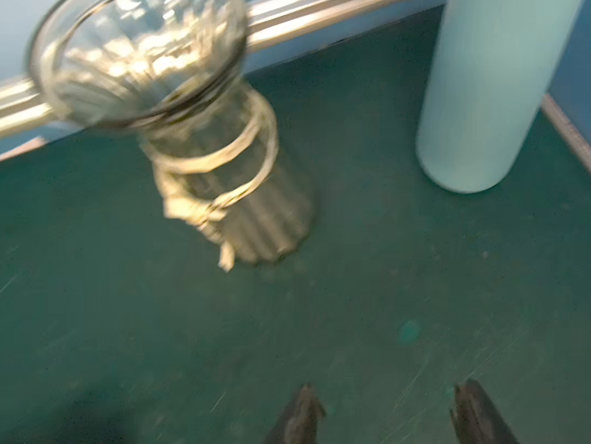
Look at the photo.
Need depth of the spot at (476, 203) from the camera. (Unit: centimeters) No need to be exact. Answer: ~34 centimeters
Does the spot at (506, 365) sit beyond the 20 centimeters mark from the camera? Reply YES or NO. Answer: YES
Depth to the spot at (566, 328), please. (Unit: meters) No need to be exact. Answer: ~0.28 meters
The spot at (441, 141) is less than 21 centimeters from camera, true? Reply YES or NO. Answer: NO
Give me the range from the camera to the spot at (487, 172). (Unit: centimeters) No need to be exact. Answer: ~30 centimeters
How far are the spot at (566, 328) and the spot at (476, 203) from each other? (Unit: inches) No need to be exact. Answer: ~5 inches
